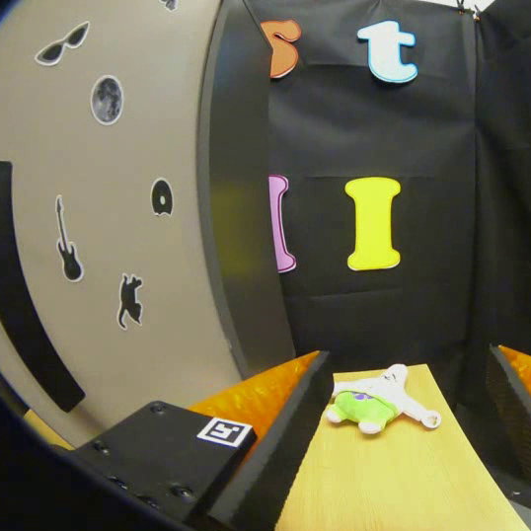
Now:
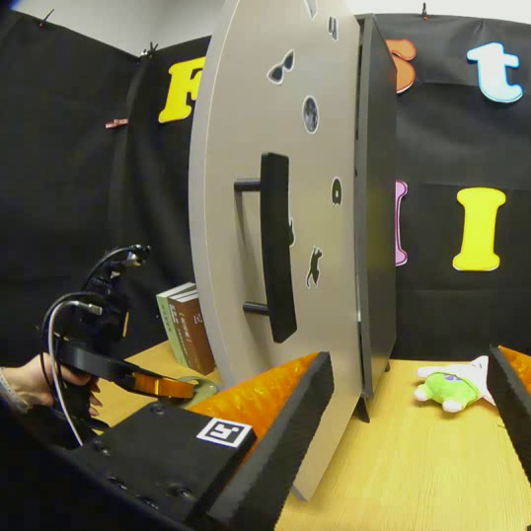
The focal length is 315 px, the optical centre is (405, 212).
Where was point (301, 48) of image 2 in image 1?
[102, 19]
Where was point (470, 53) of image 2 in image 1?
[361, 32]
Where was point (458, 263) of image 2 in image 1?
[353, 262]
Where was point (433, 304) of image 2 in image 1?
[332, 310]
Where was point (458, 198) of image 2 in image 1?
[347, 191]
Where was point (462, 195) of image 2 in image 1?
[351, 187]
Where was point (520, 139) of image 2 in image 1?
[414, 122]
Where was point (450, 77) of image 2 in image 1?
[337, 58]
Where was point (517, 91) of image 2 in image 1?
[411, 70]
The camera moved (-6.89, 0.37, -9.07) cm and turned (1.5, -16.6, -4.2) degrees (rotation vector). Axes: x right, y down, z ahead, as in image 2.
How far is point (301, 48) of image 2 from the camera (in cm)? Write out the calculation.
Same point in image 1: (102, 19)
Lens distortion: too large to triangulate
Depth by eye ≈ 25.1 cm
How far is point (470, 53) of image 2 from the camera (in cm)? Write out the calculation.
Same point in image 1: (361, 32)
Lens distortion: too large to triangulate
Depth by eye ≈ 93.6 cm
